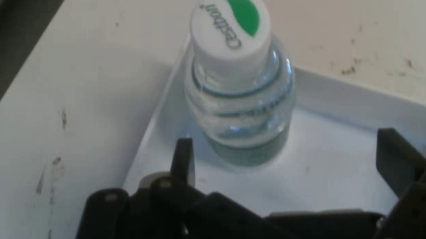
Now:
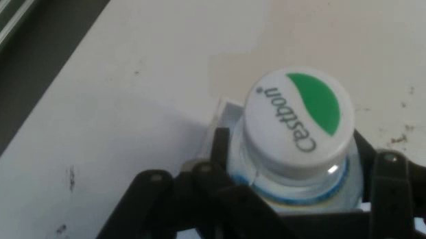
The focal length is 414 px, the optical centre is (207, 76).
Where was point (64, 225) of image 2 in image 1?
[59, 158]
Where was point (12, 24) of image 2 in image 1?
out of view
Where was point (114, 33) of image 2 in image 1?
out of view
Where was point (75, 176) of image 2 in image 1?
[66, 115]
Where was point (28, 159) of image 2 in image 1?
[24, 104]
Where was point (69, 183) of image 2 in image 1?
[62, 122]
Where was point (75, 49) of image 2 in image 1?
[60, 6]
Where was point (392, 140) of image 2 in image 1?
[342, 72]
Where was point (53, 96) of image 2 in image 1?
[43, 48]
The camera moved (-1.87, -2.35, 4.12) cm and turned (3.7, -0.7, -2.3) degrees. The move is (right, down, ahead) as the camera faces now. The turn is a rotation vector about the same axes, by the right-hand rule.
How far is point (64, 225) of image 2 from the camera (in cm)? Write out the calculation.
In image 1: (59, 158)
Lens distortion: small
Corrected for the turn = (59, 158) rotated by (-3.7, 0.7, 2.3) degrees = (59, 180)
Disparity in y = 180 - 225 = -45 px
Pixels from centre = 180 - 76 = 104 px
Depth = (focal length * move down - pixels from centre * move ahead) / disparity = (414 * (-2.35) - 104 * 4.12) / (-45) = (-972.9 - 428.48) / (-45) = -1401.38 / (-45) = 31.1 cm
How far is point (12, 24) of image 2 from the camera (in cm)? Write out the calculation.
In image 1: out of view, so can't triangulate
Estimated depth ~ 48.7 cm
